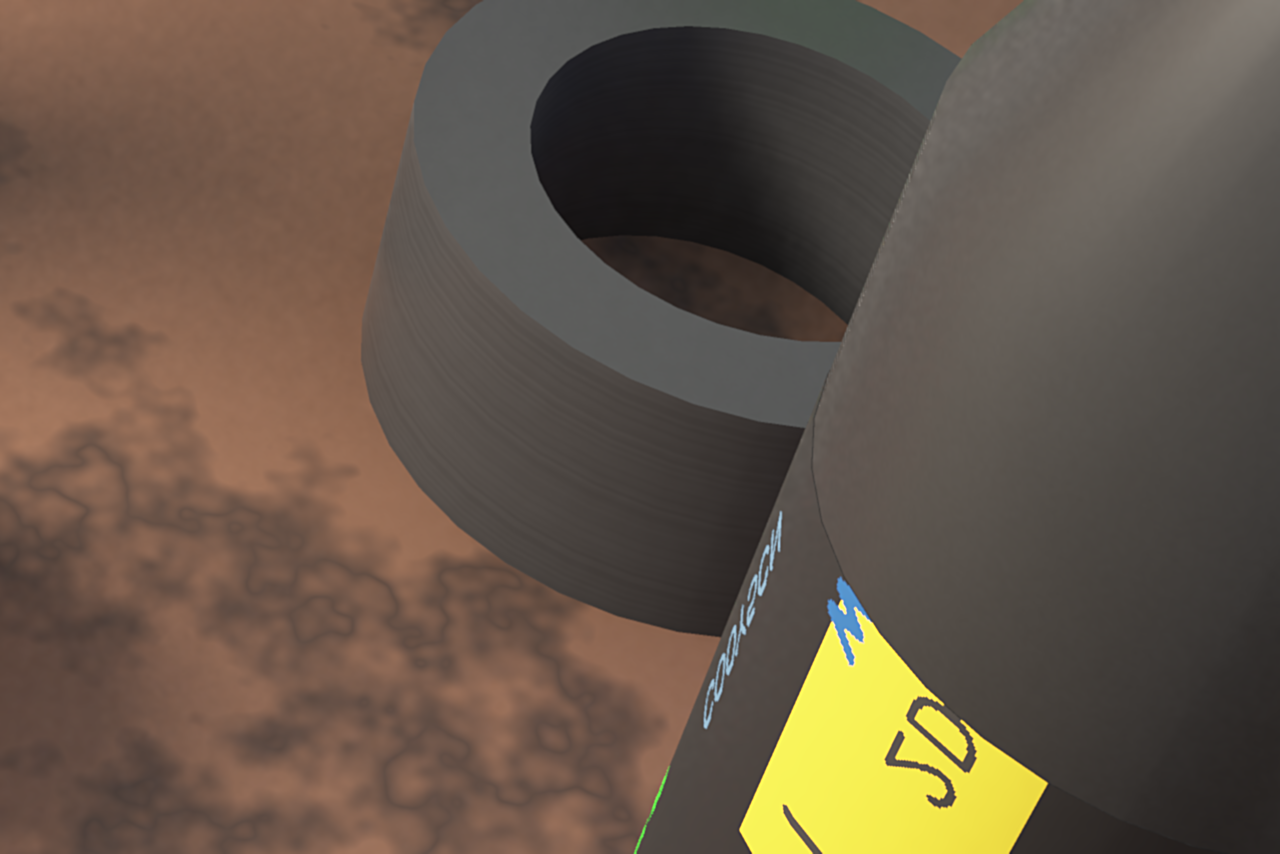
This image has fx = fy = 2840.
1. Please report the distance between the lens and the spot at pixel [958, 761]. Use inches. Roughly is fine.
The depth is 10 inches.
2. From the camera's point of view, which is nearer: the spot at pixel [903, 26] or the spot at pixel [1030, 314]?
Looks like the spot at pixel [1030, 314].
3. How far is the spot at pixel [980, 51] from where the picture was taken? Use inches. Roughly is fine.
The depth is 10 inches.
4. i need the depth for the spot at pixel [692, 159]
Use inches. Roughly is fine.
It's about 20 inches away.
